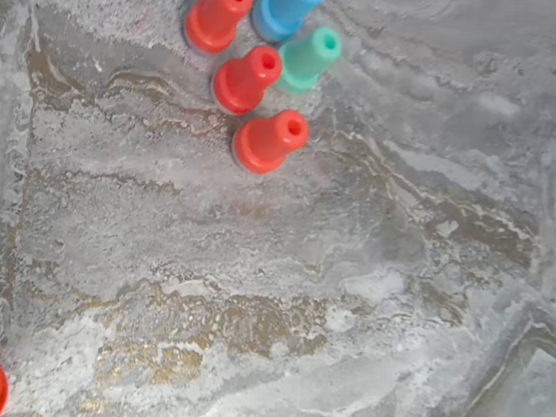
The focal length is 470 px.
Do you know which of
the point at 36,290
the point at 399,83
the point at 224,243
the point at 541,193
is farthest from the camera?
the point at 541,193

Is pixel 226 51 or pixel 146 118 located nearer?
pixel 146 118

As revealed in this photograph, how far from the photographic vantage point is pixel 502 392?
12.44 inches

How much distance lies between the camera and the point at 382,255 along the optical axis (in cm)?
28.7

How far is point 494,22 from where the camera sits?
37.2 cm

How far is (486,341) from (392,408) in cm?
7.3

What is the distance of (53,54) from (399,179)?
0.200 m

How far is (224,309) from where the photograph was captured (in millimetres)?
230

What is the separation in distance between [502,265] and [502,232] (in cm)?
1.8

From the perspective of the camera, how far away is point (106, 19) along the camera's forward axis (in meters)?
0.219

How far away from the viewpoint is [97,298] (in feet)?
0.641

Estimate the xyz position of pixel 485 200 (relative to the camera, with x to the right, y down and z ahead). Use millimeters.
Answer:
(112, -5, 336)

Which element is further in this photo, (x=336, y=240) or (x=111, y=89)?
(x=336, y=240)

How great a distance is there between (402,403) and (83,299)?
17.2cm

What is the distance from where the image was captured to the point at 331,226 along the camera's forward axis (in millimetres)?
272

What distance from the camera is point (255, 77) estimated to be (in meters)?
0.226

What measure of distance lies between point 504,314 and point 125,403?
0.225 meters

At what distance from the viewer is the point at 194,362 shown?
217 mm

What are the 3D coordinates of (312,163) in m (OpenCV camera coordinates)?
(0.015, -0.023, 0.273)

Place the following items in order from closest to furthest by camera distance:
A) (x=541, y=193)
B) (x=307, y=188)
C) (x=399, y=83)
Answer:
(x=307, y=188), (x=399, y=83), (x=541, y=193)

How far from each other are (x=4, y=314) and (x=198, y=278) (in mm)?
90

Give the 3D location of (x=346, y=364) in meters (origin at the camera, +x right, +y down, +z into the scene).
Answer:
(0.029, 0.072, 0.263)

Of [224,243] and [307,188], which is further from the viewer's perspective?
[307,188]
